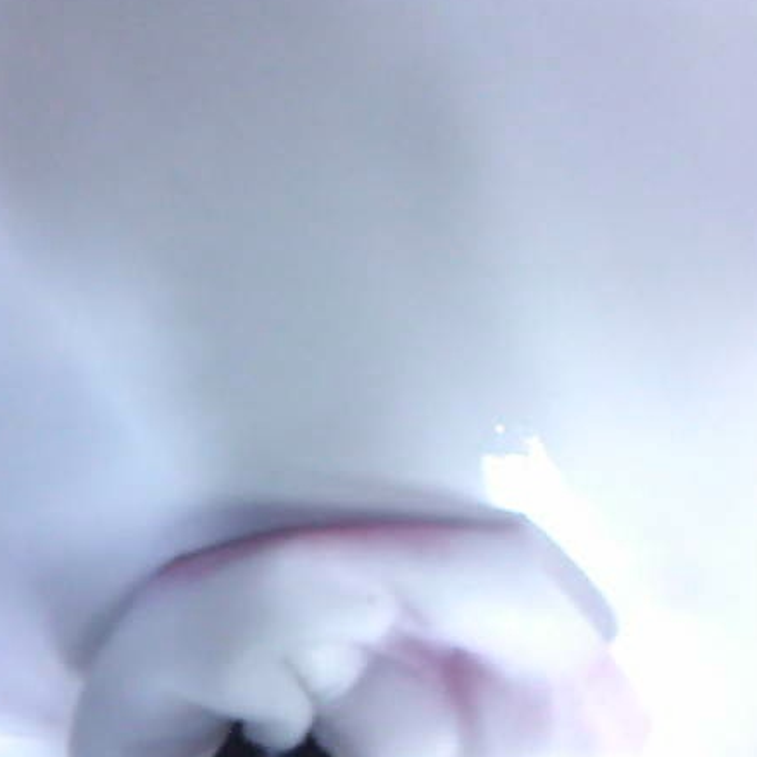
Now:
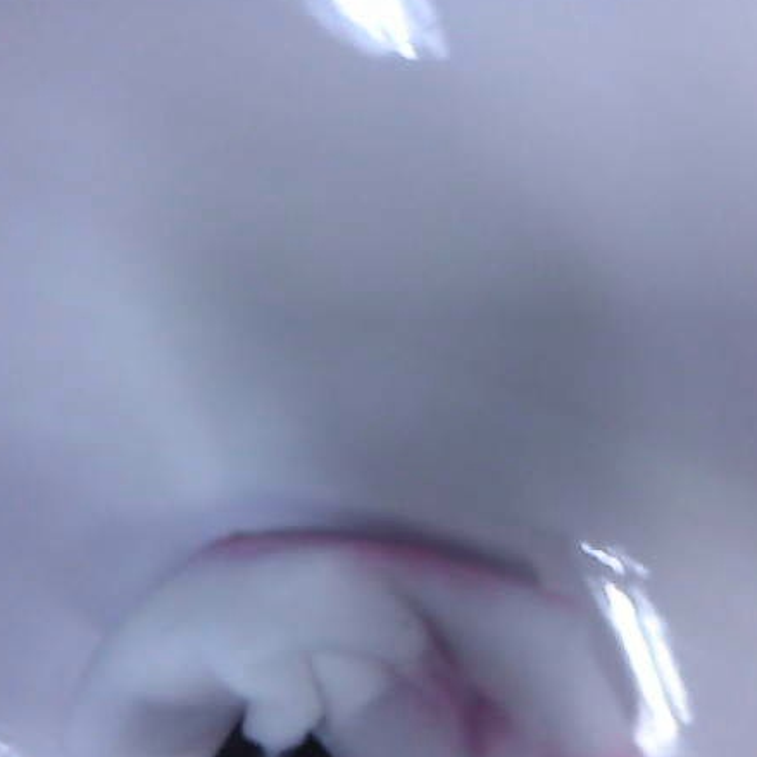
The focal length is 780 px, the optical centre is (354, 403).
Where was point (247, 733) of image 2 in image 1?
on the gripper
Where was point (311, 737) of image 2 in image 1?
on the gripper
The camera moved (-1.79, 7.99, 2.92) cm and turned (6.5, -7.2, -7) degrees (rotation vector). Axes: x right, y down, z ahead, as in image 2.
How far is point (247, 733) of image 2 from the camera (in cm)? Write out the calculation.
Same point in image 1: it moves with the camera, so can't triangulate
Depth: about 8.7 cm
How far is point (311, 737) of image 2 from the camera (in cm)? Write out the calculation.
Same point in image 1: it moves with the camera, so can't triangulate
Depth: about 8.7 cm
